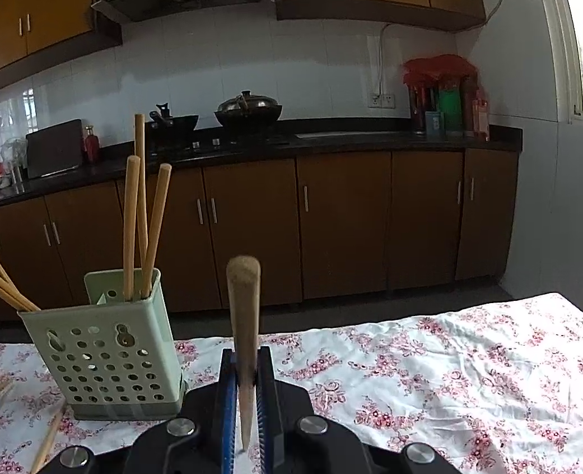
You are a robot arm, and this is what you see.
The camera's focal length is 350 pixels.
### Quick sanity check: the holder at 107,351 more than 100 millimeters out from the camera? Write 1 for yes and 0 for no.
1

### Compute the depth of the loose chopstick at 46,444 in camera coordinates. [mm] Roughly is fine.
233 millimeters

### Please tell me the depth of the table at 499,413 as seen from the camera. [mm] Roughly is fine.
275 millimeters

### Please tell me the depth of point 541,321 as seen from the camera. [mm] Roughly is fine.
413 millimeters

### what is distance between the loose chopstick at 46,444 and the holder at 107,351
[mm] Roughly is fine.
138 millimeters

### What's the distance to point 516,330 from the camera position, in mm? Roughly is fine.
404 millimeters

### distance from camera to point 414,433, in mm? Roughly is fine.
270 millimeters

